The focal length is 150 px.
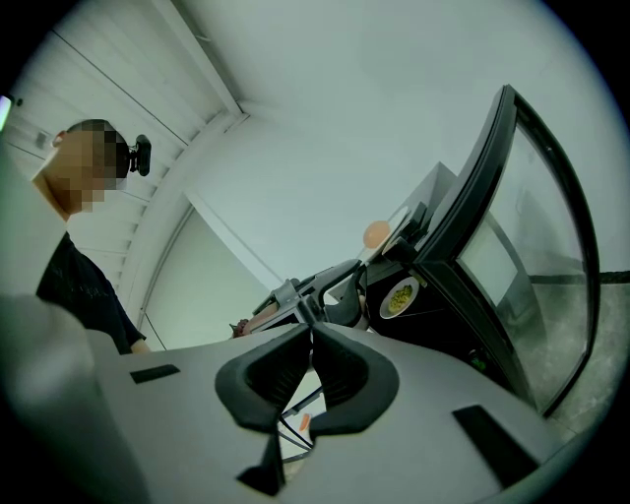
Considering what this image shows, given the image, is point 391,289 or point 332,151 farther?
point 332,151

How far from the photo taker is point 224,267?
1.12m

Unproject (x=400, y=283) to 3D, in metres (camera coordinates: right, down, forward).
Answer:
(0.283, 0.110, 0.443)

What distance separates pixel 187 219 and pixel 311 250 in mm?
1445

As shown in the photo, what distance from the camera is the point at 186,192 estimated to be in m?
1.19

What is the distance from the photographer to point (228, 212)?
3.441ft

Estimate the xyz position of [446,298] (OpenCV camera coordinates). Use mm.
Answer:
(117, 44, 102)

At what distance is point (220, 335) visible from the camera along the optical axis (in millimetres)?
1043

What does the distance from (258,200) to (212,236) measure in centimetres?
60.1

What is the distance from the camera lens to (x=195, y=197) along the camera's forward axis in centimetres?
114.9

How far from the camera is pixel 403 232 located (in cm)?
15.9

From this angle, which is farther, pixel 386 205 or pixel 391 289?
pixel 386 205

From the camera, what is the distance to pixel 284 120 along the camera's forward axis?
103.7cm

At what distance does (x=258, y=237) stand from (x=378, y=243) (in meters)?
0.88

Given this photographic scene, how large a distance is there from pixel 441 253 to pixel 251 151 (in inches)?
57.59

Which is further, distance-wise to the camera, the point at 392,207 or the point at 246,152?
the point at 246,152

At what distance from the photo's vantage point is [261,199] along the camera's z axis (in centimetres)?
100.4

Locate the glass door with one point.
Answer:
(496,236)
